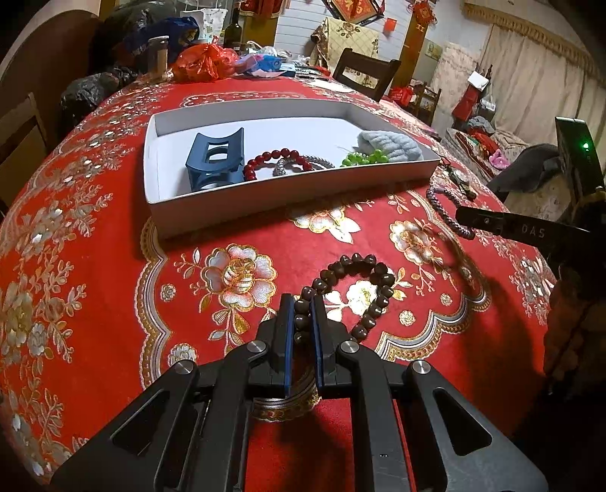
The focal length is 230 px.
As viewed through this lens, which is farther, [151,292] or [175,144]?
[175,144]

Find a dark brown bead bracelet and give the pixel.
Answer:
(375,280)

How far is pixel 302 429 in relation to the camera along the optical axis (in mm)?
88

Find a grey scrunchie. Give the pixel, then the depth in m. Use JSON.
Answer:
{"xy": [390, 144], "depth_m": 0.240}

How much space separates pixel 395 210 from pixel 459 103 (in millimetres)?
3592

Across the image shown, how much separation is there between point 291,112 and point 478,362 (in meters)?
0.40

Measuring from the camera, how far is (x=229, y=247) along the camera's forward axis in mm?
153

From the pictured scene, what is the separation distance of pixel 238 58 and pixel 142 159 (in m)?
0.64

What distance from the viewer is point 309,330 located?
0.12 meters

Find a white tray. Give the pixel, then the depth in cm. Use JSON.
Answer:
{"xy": [265, 196], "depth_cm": 16.4}

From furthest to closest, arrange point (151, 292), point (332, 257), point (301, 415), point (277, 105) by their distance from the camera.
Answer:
point (277, 105)
point (332, 257)
point (151, 292)
point (301, 415)

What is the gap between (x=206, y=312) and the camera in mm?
121

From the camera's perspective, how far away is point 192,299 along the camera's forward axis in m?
0.12

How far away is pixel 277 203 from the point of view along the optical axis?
0.576 feet

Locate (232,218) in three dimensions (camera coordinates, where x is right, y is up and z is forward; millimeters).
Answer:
(-49, 22, 165)

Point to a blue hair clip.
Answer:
[216,159]

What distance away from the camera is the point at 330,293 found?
0.14 meters

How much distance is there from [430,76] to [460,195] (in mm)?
3747

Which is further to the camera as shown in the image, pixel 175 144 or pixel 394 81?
pixel 394 81

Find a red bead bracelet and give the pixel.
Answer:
[276, 157]

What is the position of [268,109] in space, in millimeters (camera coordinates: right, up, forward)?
(-48, 212, 308)

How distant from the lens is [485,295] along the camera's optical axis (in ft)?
0.53
